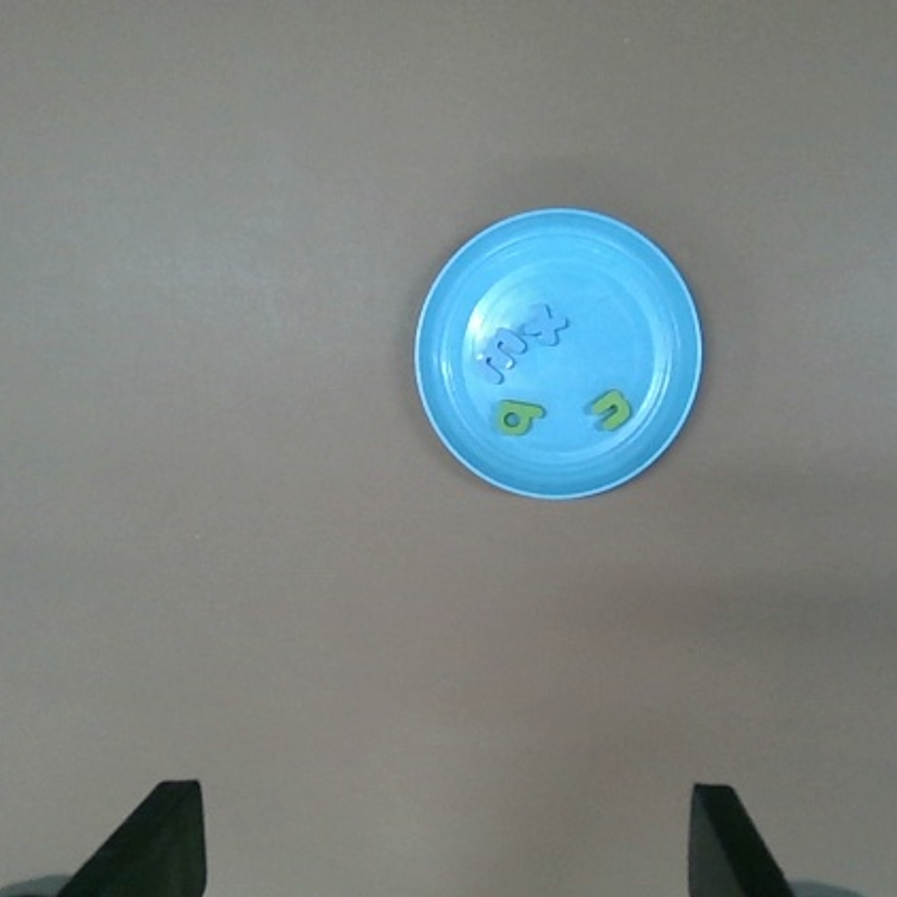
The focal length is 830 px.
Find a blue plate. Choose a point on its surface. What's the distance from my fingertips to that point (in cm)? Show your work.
Where the fingertips would meet: pixel (446, 830), depth: about 16.4 cm
Blue plate: pixel (649, 296), depth: about 57.7 cm
Forward = object depth - fingertip depth = 57.7 - 16.4 = 41.3 cm
Right of the fingertips: about 11.7 cm
Down from the fingertips: about -21.9 cm
Total distance = sqrt(forward^2 + right^2 + down^2) = sqrt(41.3^2 + 11.7^2 + (-21.9)^2) = 48.2 cm
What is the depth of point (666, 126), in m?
0.57
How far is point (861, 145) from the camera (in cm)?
56.5
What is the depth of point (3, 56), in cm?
57.4
